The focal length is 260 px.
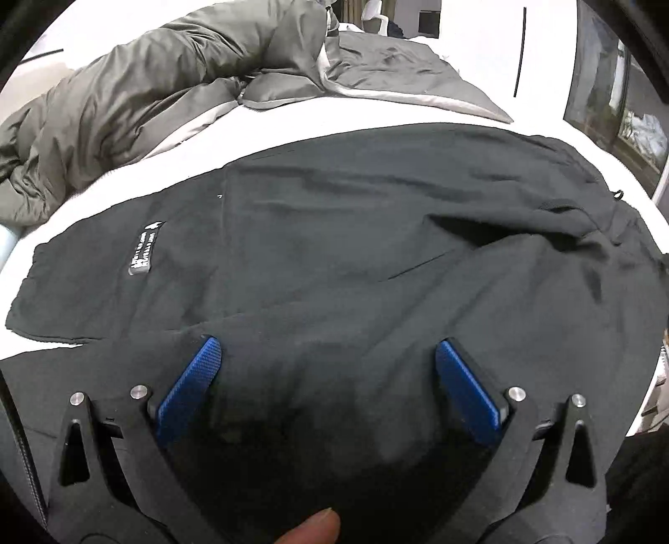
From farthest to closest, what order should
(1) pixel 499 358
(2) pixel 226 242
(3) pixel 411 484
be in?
1. (2) pixel 226 242
2. (1) pixel 499 358
3. (3) pixel 411 484

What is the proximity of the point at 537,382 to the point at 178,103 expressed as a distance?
68.4 centimetres

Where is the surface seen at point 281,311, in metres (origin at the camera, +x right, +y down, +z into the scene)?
(-0.025, 0.024, 0.136)

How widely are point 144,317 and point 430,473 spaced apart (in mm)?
189

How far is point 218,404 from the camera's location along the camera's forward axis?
10.3 cm

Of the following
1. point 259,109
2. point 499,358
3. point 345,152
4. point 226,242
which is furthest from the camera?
point 259,109

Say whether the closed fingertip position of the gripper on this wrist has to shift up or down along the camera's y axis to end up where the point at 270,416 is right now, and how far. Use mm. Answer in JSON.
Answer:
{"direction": "down", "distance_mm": 32}

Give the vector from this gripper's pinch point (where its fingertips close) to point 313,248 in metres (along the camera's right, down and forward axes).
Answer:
(-0.010, -0.047, 0.045)

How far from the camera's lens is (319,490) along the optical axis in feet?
0.252

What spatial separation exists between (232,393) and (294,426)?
0.109ft

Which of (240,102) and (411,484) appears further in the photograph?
(240,102)

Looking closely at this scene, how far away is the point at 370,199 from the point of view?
209 millimetres

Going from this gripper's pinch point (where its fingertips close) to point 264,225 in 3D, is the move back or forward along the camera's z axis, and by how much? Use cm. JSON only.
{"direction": "forward", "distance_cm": 6.8}

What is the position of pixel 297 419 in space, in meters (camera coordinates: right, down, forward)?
(-0.014, 0.066, 0.099)

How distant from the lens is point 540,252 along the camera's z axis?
0.136m

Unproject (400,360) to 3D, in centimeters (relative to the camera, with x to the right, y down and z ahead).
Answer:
(3.3, 4.2, 11.1)

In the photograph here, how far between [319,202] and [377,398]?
159 millimetres

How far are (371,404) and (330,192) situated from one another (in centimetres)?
17.5

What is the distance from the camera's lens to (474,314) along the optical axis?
0.119 metres

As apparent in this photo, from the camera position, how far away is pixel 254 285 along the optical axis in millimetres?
158

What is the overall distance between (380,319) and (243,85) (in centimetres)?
71.1

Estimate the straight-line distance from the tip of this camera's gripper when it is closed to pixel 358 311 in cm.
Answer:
2.0

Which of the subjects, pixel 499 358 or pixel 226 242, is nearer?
pixel 499 358

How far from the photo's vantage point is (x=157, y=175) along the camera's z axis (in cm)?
33.6

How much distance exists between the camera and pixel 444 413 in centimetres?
9.2

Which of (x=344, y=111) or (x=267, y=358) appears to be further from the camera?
(x=344, y=111)

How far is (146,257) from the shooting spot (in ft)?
0.612
